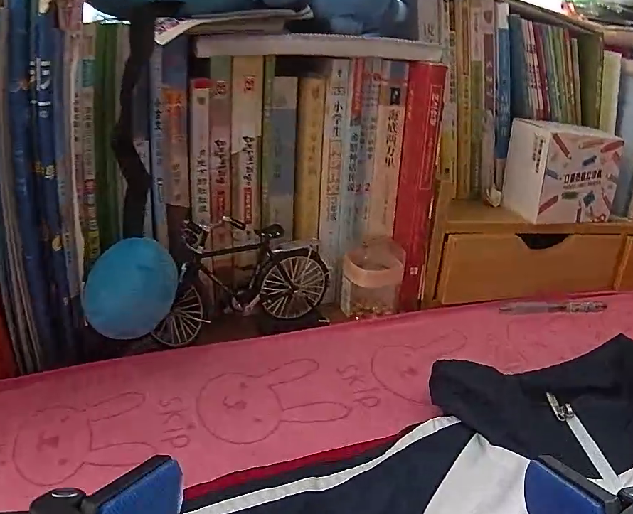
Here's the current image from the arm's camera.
Operator: which is deeper point 524,372 or point 320,481
Answer in JSON.
Robot: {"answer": "point 524,372"}
Operator: Give the depth of point 557,31 relative to the camera. (Unit: millimeters) Answer in JSON.
Robot: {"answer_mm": 494}
Operator: Let me know whether point 93,55 is farther from the camera than 810 millimetres. Answer in JSON.
Robot: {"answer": false}
Operator: How far away from the viewer does point 380,245 sit? (Unit: millimeters) Answer in JSON.
Robot: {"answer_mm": 474}
Operator: Checking: how far is point 380,482 from my camera right now? (Unit: millimeters) Answer in JSON.
Robot: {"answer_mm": 287}
Operator: So how far away from us is point 453,55 in this picture? (Unit: millimeters) Answer in JSON.
Robot: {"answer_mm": 478}
Operator: Point 453,55 and point 524,372: distance? (Unit: millimeters) Answer in JSON.
Robot: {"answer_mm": 301}
